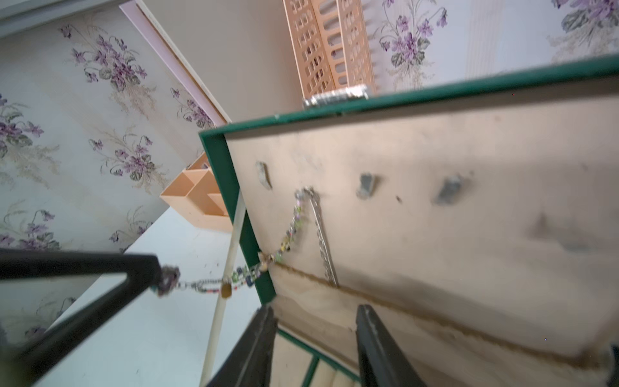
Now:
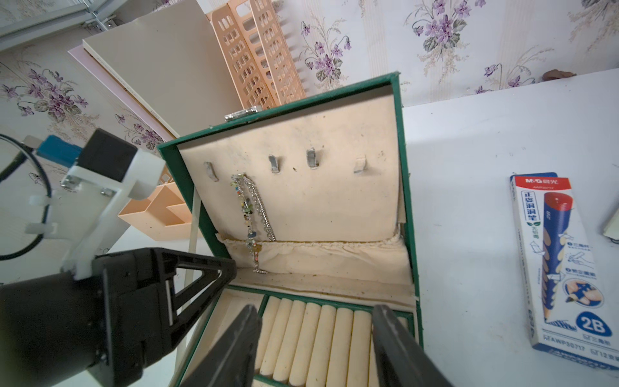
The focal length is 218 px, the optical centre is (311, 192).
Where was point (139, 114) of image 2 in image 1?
[190, 89]
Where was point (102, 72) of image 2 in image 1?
[152, 35]
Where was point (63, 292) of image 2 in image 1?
moved
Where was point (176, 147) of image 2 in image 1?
[223, 136]
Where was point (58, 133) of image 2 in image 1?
[118, 102]
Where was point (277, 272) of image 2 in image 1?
[332, 322]
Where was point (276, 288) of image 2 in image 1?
[330, 353]
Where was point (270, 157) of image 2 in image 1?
[363, 174]
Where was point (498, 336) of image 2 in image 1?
out of view
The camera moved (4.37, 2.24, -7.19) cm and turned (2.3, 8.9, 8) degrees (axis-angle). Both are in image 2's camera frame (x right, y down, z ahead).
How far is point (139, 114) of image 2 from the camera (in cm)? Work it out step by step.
In image 1: (190, 89)
Lens distortion: small, but non-square pixels can throw off triangulation
Estimated depth: about 33.0 cm
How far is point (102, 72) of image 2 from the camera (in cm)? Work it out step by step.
In image 1: (152, 35)
Lens distortion: small, but non-square pixels can throw off triangulation
Estimated depth: about 29.6 cm
